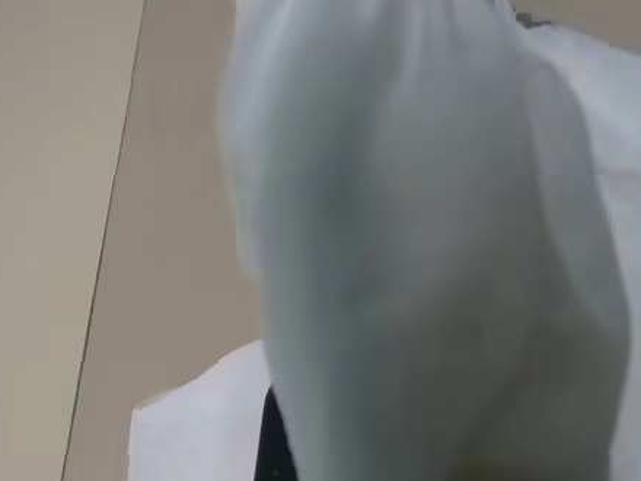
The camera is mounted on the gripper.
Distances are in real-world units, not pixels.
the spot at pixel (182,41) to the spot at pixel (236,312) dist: 10.0 inches
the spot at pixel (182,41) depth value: 17.4 inches
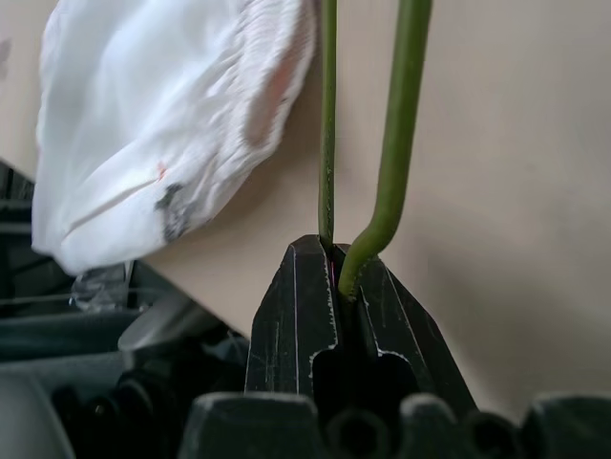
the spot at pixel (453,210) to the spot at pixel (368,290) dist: 2.8 inches
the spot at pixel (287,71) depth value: 5.8 inches
